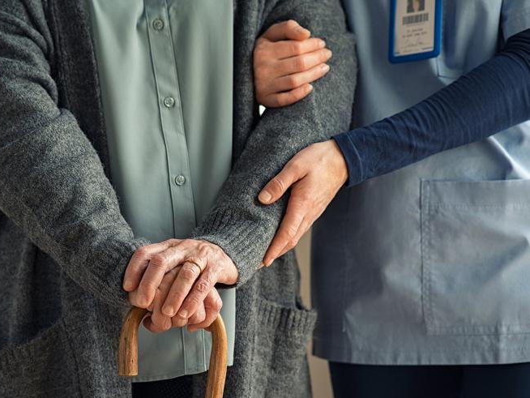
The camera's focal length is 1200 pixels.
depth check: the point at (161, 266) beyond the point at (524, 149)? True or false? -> false
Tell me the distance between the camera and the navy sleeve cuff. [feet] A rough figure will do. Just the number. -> 6
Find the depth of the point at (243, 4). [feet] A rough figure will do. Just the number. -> 6
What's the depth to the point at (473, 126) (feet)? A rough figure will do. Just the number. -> 6
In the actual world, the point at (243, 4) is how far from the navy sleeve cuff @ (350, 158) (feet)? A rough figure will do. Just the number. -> 1
